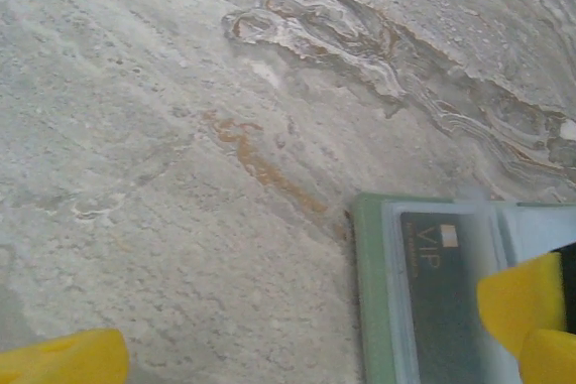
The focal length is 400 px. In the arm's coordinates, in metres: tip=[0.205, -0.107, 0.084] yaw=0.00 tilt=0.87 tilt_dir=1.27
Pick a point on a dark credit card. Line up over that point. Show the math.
Dark credit card: at (441, 280)
Spot straight below the gripper: (264, 353)
Gap right in the picture ≈ 0.078 m
Gap up in the picture ≈ 0.031 m
Picture right, in the arm's axes = (cos(yaw), sin(yaw)) = (cos(0.00), sin(0.00)) = (1.000, 0.000)
Picture up, in the arm's axes = (-sin(yaw), cos(yaw)) = (0.000, 1.000)
Move = gap right × picture right + gap up × picture up = 0.078 × (1.000, 0.000) + 0.031 × (0.000, 1.000) = (0.078, 0.031) m
Target = tip + move = (0.205, -0.107) + (0.078, 0.031) = (0.283, -0.076) m
Distance to move = √(0.078² + 0.031²) = 0.084 m
Already lined up (within 0.02 m)? 0.084 ≥ 0.02, so no
